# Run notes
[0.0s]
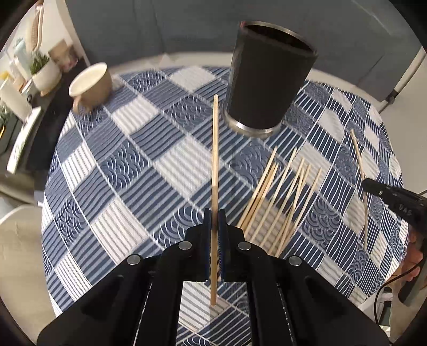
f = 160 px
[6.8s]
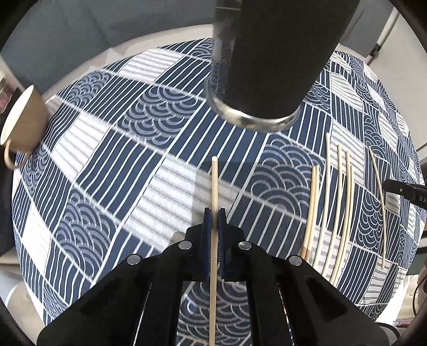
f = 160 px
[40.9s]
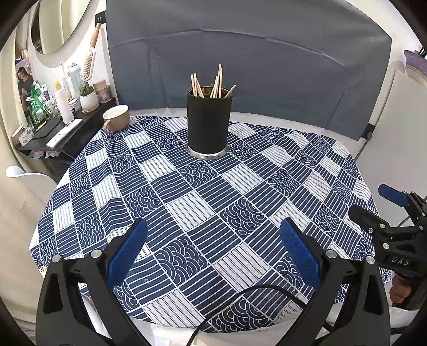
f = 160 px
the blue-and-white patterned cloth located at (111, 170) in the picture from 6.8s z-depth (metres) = 0.135
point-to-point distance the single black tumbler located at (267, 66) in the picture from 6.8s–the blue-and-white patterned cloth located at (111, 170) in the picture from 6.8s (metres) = 0.158
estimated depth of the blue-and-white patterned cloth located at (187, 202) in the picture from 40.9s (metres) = 0.332
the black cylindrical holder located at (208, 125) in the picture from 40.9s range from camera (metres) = 0.360
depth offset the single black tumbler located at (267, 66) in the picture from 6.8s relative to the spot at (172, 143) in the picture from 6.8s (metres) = -0.054
